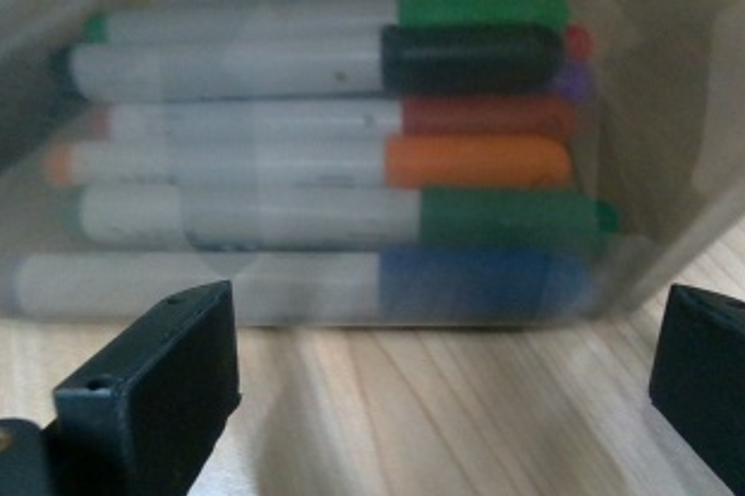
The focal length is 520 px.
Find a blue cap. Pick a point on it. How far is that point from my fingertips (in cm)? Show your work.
Where the fingertips would meet: at (432, 327), depth ≈ 11.2 cm
Blue cap: at (444, 286), depth ≈ 12.0 cm
Forward = object depth - fingertip depth = 12.0 - 11.2 = 0.8 cm
Right of the fingertips ≈ 0.3 cm
Down from the fingertips ≈ -0.9 cm
Distance = √(forward² + right² + down²) = √(0.8² + 0.3² + (-0.9)²) = 1.2 cm
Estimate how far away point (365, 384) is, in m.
0.121
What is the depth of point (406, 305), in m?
0.121
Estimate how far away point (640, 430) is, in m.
0.114
